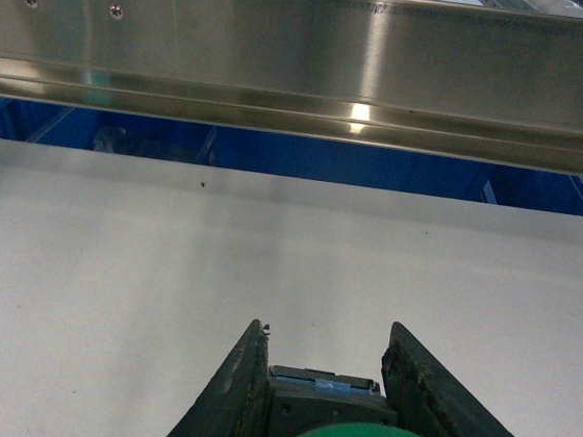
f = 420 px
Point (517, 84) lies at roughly 273mm from the camera.
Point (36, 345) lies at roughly 271mm from the camera.
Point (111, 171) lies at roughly 388mm from the camera.
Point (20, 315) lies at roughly 285mm from the camera.
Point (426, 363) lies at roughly 81mm from the camera.
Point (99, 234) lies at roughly 338mm from the camera.
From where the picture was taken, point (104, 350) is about 274mm away.
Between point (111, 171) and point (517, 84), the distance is 335mm.
